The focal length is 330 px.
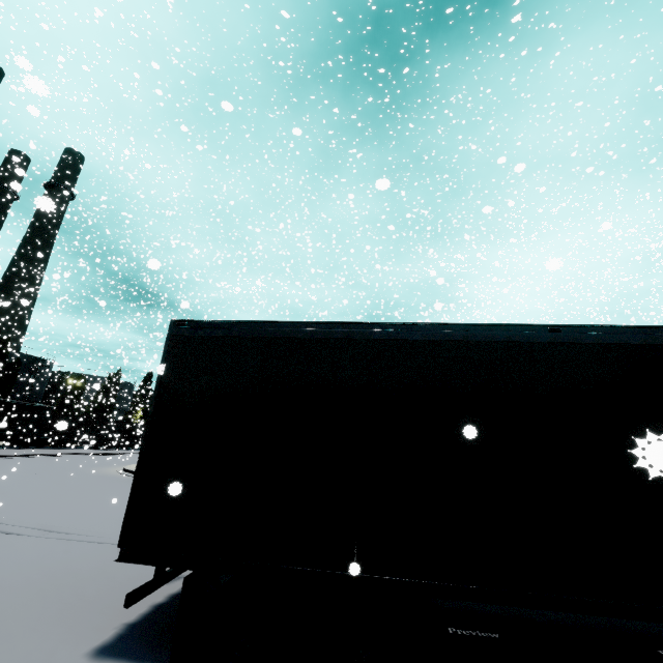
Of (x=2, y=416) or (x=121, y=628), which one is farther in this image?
(x=2, y=416)

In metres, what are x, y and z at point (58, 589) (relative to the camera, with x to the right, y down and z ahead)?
(-3.91, 3.70, 4.75)

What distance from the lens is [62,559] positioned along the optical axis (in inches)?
231

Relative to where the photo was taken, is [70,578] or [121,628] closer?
[121,628]

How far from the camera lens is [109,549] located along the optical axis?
656 cm

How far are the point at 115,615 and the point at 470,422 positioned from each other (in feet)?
16.4

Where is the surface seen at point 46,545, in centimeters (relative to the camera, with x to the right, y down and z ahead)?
(-564, 422, 655)

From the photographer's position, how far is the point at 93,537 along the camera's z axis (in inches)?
283

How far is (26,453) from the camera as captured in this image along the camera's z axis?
31.2m

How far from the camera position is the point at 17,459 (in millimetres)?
27781

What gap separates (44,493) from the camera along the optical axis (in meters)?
13.4

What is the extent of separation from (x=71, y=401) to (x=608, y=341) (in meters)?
73.6

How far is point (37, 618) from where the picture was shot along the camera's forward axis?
3.97m

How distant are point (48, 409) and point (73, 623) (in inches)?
1868

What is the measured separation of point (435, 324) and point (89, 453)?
151ft

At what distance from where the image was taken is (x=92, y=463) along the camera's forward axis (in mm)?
28312

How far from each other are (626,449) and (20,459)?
129ft

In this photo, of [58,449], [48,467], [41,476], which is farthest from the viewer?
[58,449]

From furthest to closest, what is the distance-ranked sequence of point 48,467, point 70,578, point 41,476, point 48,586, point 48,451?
point 48,451 → point 48,467 → point 41,476 → point 70,578 → point 48,586

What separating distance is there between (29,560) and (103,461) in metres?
30.6

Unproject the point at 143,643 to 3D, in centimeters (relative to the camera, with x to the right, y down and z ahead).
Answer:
(-206, 342, 363)

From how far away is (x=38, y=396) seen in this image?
56281 mm

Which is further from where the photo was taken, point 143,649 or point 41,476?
point 41,476
